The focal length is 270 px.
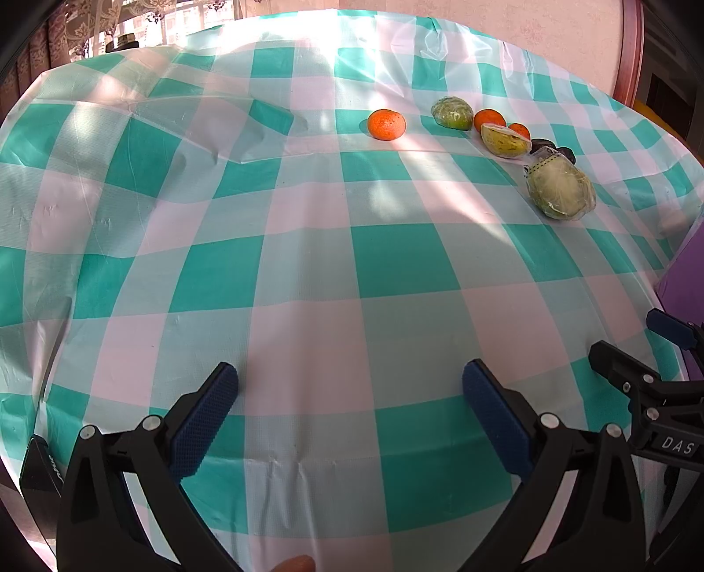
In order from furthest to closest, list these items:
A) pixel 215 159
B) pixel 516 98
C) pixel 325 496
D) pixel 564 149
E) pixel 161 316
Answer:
1. pixel 516 98
2. pixel 564 149
3. pixel 215 159
4. pixel 161 316
5. pixel 325 496

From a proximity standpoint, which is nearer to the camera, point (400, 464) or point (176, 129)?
point (400, 464)

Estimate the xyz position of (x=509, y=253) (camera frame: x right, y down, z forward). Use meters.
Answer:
(0.106, -0.024, 0.159)

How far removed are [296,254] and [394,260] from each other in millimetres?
58

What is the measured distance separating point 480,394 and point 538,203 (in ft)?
0.599

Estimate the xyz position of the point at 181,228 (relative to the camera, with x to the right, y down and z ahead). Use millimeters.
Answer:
(-132, -48, 178)

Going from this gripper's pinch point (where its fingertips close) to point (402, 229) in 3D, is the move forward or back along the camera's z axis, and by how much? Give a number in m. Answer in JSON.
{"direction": "forward", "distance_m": 0.039}

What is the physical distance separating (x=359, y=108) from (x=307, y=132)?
8.0cm

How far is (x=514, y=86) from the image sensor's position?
288 millimetres

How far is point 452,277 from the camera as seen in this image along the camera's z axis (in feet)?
0.481

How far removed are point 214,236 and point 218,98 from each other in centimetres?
15.1

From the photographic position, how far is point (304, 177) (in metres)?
0.212

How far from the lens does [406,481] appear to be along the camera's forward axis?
87mm

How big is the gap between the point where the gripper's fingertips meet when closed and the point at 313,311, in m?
0.030

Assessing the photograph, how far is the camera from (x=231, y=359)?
0.118 m

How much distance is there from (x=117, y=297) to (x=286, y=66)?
33.9 centimetres

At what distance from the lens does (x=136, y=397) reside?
0.101 meters

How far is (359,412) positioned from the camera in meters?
0.105

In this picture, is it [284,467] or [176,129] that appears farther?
[176,129]

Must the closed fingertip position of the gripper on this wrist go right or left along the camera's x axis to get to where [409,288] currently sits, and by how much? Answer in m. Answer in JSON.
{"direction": "right", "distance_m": 0.032}

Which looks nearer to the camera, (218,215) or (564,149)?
(218,215)

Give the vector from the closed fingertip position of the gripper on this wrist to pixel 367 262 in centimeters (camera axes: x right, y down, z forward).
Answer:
(0.9, -5.0, 2.3)

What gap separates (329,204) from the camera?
0.187 meters

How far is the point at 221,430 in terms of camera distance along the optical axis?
97mm

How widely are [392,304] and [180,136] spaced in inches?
8.65

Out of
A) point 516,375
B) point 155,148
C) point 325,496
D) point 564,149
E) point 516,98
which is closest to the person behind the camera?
point 325,496

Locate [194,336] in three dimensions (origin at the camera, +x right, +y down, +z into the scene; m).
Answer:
(-0.082, 0.025, 0.124)
